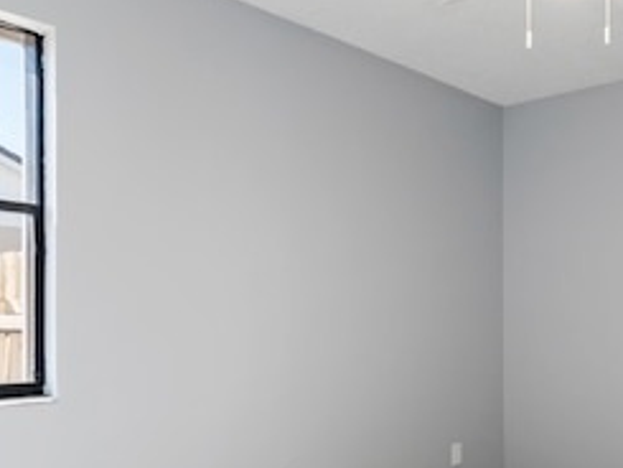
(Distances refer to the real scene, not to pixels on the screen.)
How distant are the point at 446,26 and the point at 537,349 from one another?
6.60ft

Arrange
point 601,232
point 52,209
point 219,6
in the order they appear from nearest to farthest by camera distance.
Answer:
point 52,209 < point 219,6 < point 601,232

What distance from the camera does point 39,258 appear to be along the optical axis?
294cm

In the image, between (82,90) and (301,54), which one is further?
(301,54)

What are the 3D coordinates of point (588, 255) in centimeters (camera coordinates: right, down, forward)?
(163, 12, 431)

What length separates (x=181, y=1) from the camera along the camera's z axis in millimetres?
3370

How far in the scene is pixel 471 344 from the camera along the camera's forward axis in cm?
448

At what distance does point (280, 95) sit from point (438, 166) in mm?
1147

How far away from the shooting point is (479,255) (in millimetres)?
4592

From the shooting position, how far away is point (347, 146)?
3.95m

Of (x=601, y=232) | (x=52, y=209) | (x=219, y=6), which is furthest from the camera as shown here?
(x=601, y=232)

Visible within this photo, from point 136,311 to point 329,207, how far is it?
1140 millimetres

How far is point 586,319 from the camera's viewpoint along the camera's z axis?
14.0ft

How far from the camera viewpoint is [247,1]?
11.7 ft

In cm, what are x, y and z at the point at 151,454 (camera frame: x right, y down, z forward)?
(-61, 87, 307)

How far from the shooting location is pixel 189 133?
3.33 m

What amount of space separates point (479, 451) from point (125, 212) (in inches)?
102

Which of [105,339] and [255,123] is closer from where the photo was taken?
[105,339]

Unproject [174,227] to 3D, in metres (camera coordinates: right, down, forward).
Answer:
(-0.53, -0.01, 3.24)

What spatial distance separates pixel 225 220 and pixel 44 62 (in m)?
0.87

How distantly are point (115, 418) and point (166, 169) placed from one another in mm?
993

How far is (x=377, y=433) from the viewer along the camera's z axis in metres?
3.92

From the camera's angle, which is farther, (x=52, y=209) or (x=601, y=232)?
(x=601, y=232)
